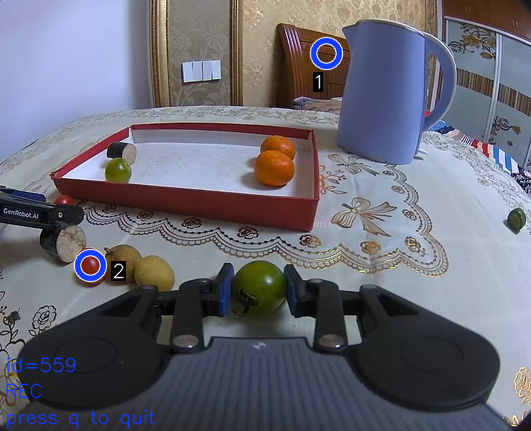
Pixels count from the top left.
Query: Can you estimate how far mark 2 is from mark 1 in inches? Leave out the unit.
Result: 58.3
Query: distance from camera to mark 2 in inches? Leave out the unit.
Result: 5.9
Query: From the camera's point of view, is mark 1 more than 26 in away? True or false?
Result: True.
